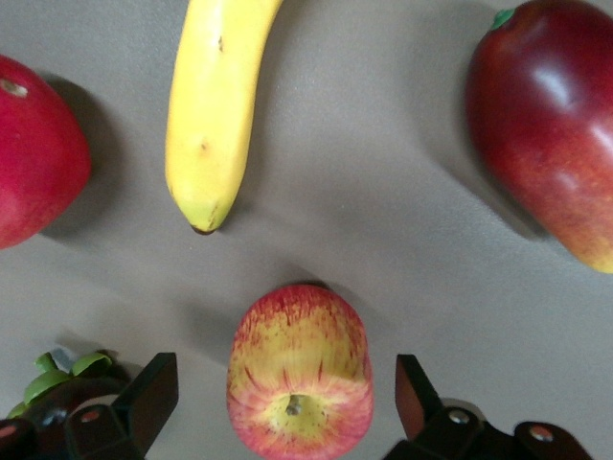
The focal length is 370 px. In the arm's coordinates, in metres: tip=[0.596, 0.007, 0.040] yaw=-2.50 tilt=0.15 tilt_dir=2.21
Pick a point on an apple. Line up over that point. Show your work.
Apple: pixel (299, 368)
Where the gripper would land: (286, 374)
Offset right in the picture ≈ 0.006 m
Offset up in the picture ≈ 0.013 m
Picture right, in the arm's axes = (cos(yaw), sin(yaw)) = (cos(-2.50), sin(-2.50)) = (-0.801, -0.598)
Picture up, in the arm's axes = (-sin(yaw), cos(yaw)) = (0.598, -0.801)
Move = offset right × picture right + offset up × picture up = 0.006 × (-0.801, -0.598) + 0.013 × (0.598, -0.801) = (0.003, -0.014) m
Goal = tip + move = (0.596, 0.007) + (0.003, -0.014) = (0.599, -0.007) m
Distance to move = √(0.003² + (-0.014)²) = 0.014 m
Lined up before moving (within 0.02 m)? 0.014 < 0.02, so yes
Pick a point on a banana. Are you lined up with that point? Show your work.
Banana: pixel (213, 106)
Where the gripper would land: (286, 374)
Offset right in the picture ≈ -0.026 m
Offset up in the picture ≈ 0.114 m
Picture right, in the arm's axes = (cos(yaw), sin(yaw)) = (cos(-2.50), sin(-2.50)) = (-0.801, -0.598)
Picture up, in the arm's axes = (-sin(yaw), cos(yaw)) = (0.598, -0.801)
Move = offset right × picture right + offset up × picture up = -0.026 × (-0.801, -0.598) + 0.114 × (0.598, -0.801) = (0.089, -0.076) m
Goal = tip + move = (0.596, 0.007) + (0.089, -0.076) = (0.685, -0.069) m
Distance to move = √(0.089² + (-0.076)²) = 0.117 m
Lined up (within 0.02 m)? 0.117 ≥ 0.02, so no
